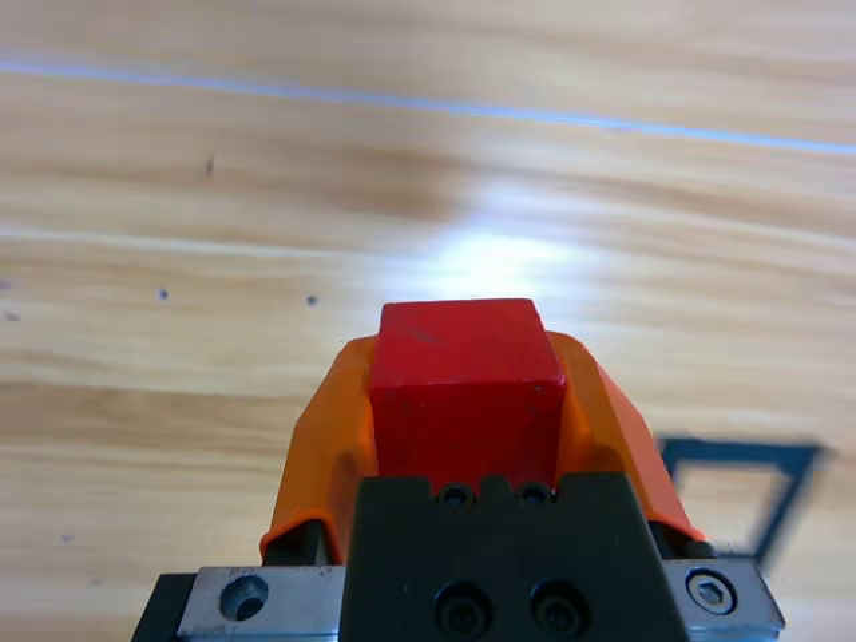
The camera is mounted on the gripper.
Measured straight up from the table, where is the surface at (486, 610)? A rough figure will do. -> 189 mm
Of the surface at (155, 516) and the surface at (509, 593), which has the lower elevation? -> the surface at (155, 516)
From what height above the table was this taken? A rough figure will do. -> 233 mm
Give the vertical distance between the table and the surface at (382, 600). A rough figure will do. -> 188 mm
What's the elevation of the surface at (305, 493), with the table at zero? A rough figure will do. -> 161 mm
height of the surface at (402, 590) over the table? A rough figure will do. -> 187 mm
